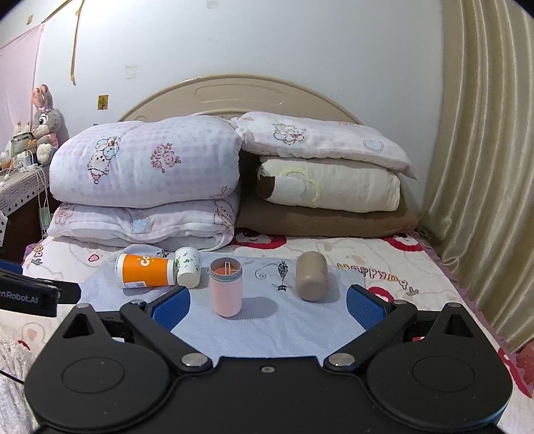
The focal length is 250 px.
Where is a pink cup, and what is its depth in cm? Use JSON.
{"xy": [226, 286], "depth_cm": 43.6}
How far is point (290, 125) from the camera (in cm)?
78.7
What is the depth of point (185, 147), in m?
0.592
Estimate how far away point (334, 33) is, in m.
0.887
